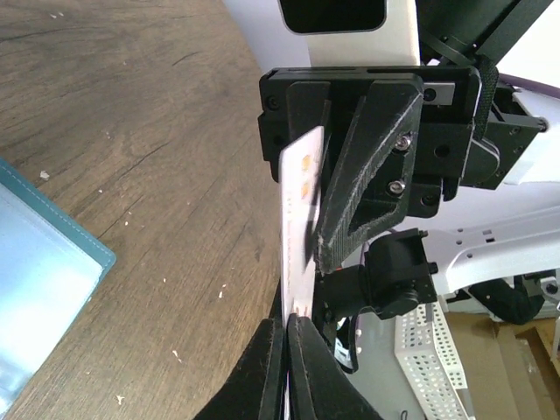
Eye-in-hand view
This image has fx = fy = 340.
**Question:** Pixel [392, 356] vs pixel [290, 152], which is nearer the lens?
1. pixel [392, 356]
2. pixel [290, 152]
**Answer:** 2

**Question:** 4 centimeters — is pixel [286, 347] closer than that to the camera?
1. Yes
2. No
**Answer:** 2

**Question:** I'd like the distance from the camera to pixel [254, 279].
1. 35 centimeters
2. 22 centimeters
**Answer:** 1

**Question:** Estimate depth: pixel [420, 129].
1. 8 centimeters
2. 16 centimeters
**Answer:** 2

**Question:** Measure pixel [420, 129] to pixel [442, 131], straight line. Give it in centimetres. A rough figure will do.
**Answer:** 1 centimeter.

